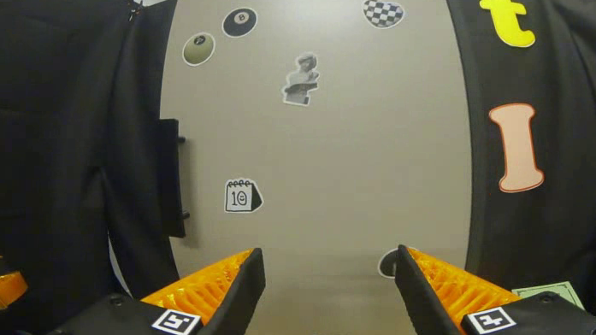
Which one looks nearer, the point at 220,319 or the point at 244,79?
the point at 220,319

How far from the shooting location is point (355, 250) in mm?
277

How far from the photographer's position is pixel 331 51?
0.27m

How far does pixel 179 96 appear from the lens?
29.6 centimetres

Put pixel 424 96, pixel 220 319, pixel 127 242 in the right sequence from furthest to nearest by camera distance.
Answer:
1. pixel 127 242
2. pixel 424 96
3. pixel 220 319

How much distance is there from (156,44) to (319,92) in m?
0.85

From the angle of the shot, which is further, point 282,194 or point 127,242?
point 127,242

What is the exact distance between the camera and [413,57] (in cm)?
25.8

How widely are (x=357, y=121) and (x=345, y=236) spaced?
0.14 m

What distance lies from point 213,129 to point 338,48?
0.17m

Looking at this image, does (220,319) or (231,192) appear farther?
(231,192)

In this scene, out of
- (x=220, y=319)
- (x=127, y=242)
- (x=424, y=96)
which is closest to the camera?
(x=220, y=319)

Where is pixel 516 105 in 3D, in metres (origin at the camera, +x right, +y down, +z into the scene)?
(0.699, -0.207, 0.650)

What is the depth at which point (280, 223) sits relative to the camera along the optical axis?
28.8 cm

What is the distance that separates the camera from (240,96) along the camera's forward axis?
11.26 inches

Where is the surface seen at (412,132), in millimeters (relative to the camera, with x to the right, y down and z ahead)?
(119, -39, 263)

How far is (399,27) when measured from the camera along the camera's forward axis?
0.848 ft

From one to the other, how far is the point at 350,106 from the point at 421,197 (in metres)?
0.13

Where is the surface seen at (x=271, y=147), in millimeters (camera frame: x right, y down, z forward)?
(-28, -23, 285)

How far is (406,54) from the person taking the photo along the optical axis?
0.850 feet

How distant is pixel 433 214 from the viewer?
0.857 feet

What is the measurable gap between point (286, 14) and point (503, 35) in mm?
883

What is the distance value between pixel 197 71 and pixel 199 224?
202 millimetres
